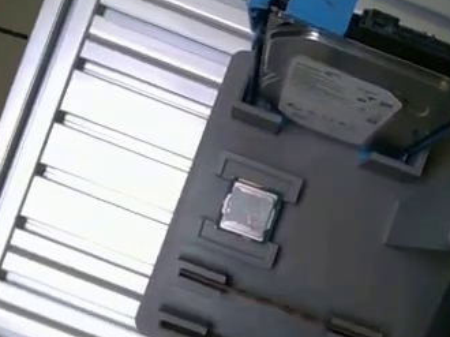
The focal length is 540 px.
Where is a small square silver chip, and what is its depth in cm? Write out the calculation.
Location: (250, 210)
Opposite edges: (223, 202), (274, 219)
Size in pixels = sqrt((274 - 223)^2 + (219 - 202)^2) = 54 px
Physical size ≈ 3.5 cm
Depth = focal length * physical size / size in pixels = 540 * 3.5 / 54 = 35.0 cm
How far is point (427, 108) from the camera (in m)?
0.257
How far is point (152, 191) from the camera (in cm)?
37.6
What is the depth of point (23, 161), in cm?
37.4
